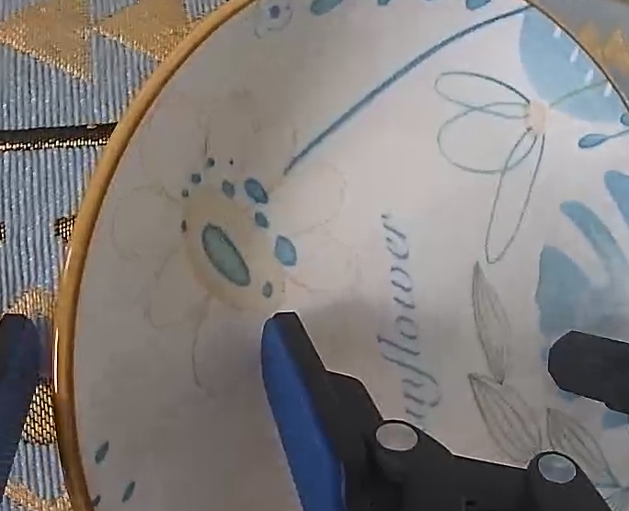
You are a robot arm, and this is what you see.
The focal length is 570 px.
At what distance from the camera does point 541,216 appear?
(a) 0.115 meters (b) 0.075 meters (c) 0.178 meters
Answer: (c)
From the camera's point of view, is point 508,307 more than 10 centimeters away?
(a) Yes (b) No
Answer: (a)
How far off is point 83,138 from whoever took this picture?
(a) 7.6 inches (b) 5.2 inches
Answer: (b)
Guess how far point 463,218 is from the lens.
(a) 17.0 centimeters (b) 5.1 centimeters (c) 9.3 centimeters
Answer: (a)
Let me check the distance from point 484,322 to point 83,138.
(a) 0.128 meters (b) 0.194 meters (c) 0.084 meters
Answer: (a)
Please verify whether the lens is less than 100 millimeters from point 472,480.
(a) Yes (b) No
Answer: (a)
